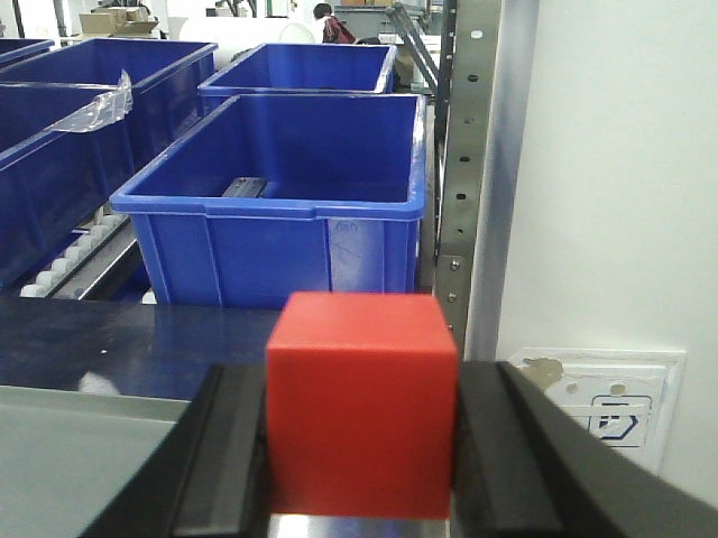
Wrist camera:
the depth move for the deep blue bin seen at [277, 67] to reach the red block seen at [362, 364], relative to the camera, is closer
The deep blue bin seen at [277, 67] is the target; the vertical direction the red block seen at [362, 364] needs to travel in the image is up.
